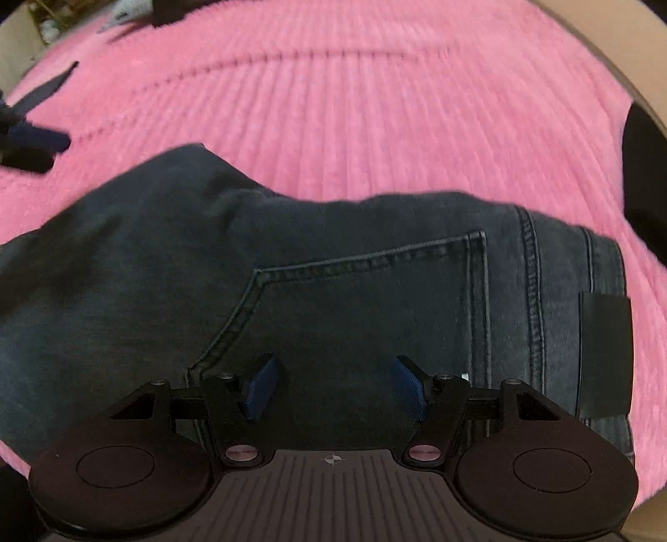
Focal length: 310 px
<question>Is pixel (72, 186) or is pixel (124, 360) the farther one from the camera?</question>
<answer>pixel (72, 186)</answer>
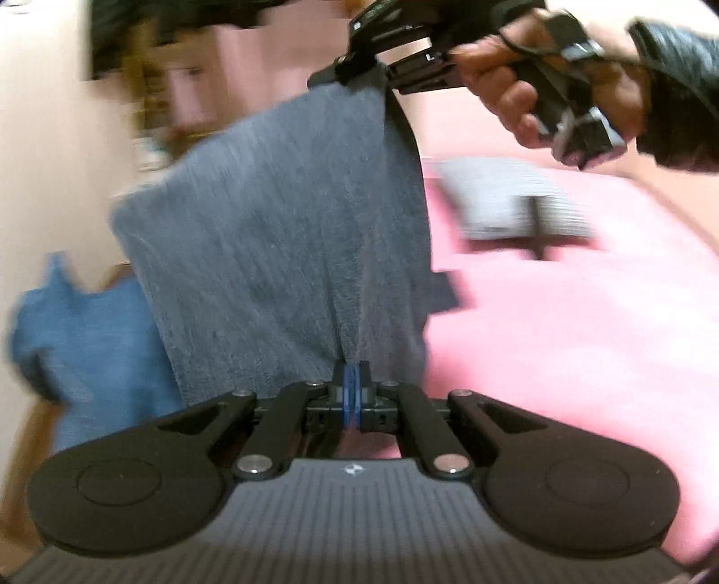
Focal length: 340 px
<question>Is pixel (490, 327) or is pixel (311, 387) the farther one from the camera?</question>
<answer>pixel (490, 327)</answer>
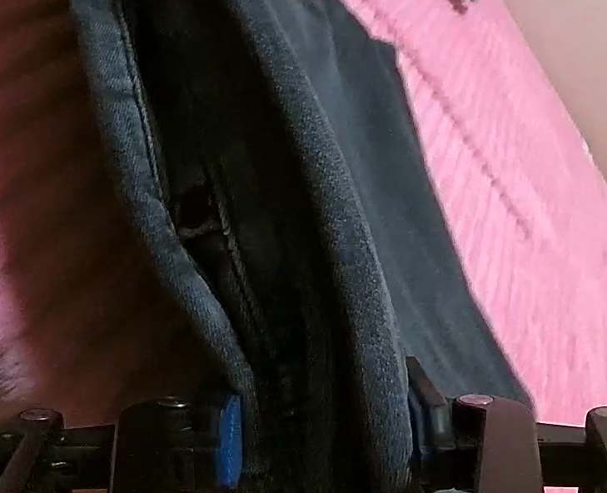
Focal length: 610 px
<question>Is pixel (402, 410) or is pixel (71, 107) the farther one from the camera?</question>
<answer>pixel (71, 107)</answer>
